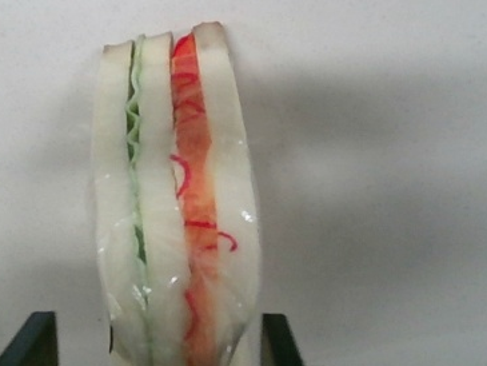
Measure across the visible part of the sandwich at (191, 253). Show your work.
Physical span ~ 4.8 cm
Edges: (98, 261), (259, 248)
Span in pixels = sqrt((259 - 98)**2 + (261 - 248)**2) = 162 px
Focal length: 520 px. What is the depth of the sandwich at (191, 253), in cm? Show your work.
Depth = focal length * physical span / span in pixels = 520 * 4.8 / 162 = 15.4 cm
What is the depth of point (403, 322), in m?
0.231
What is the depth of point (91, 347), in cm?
23.7
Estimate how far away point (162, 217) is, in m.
0.154
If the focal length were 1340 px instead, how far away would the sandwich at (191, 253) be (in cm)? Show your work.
Depth = focal length * physical span / span in pixels = 1340 * 4.8 / 162 = 39.7 cm
